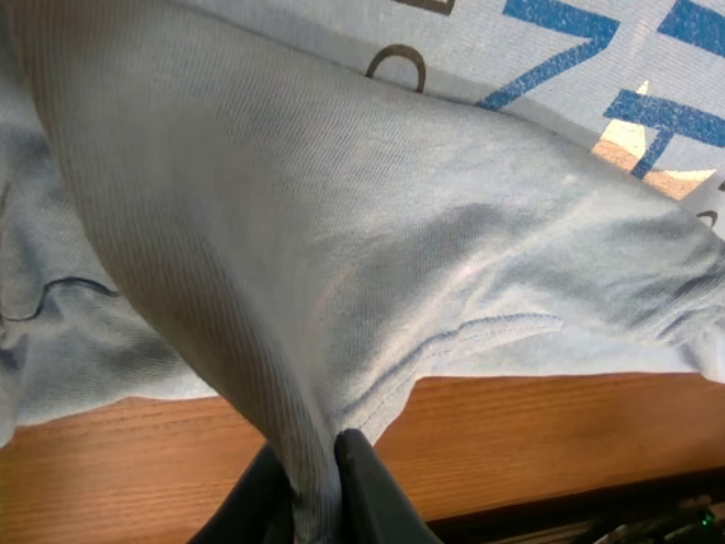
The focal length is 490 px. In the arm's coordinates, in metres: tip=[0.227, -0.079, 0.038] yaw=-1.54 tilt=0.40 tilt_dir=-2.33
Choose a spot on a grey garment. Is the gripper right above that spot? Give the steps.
Grey garment: at (348, 228)
Where the gripper would land: (267, 282)
Offset right in the image ≈ 0.020 m
Offset up in the image ≈ 0.017 m
Image right, in the arm's axes = (cos(yaw), sin(yaw)) = (cos(-1.54), sin(-1.54)) = (0.031, -1.000)
Image up, in the arm's axes = (-sin(yaw), cos(yaw)) = (1.000, 0.031)
Move = offset right · image right + offset up · image up = 0.020 · (0.031, -1.000) + 0.017 · (1.000, 0.031) = (0.018, -0.019) m
Target = tip + move = (0.227, -0.079) + (0.018, -0.019) = (0.245, -0.098) m
Length of the move = √(0.018² + (-0.019)²) = 0.026 m
Lined up (within 0.02 m)? 0.026 ≥ 0.02, so no
